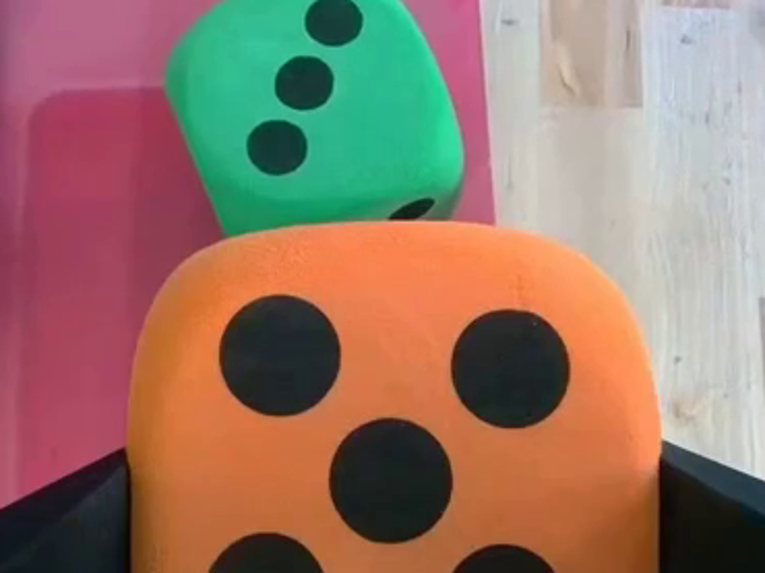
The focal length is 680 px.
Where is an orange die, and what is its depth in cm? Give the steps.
Pixel: (391, 478)
Endpoints: (133, 483), (656, 483)
Apparent span = 656 - 133 = 523 px
Physical span: about 7.5 cm
Depth = focal length * physical span / apparent span = 680 * 7.5 / 523 = 9.8 cm
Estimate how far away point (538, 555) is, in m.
0.095
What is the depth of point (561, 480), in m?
0.096
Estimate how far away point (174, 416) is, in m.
0.097
